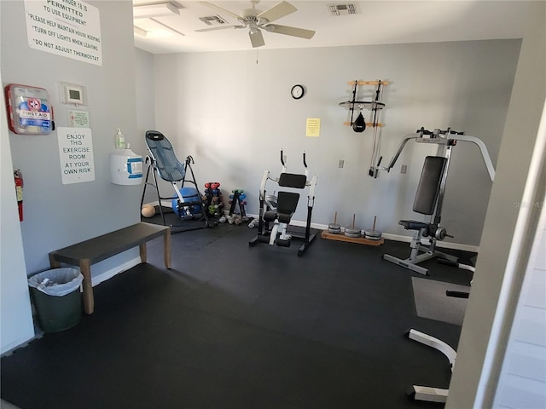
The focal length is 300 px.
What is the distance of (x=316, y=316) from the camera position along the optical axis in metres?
2.49

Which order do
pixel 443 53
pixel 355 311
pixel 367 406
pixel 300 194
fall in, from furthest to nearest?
pixel 300 194
pixel 443 53
pixel 355 311
pixel 367 406

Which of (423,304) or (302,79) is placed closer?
(423,304)

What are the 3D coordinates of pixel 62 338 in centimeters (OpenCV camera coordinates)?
(-144, 92, 206)

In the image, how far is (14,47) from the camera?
1.95 meters

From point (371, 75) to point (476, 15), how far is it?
1.40 m

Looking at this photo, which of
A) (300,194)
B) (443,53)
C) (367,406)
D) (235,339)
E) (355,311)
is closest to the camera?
(367,406)

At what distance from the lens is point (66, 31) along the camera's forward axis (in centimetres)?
226

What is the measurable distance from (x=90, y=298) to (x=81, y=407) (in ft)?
3.09

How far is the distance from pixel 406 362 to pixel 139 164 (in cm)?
268

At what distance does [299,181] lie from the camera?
406 cm

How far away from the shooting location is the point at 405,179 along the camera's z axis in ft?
14.5

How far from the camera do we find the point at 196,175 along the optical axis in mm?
5578

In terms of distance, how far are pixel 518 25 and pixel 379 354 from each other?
150 inches

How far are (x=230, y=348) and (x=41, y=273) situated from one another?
1480mm

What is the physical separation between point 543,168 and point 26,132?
2.72 m

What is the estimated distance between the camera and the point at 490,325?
3.07ft

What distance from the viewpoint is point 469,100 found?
13.1 feet

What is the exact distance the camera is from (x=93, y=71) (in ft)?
8.35

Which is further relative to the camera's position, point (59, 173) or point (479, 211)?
point (479, 211)

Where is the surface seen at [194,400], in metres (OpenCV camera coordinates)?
(-0.42, 1.07, 1.63)

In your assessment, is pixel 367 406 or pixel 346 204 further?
pixel 346 204

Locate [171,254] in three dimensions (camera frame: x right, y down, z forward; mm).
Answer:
(-1193, 584, 3521)
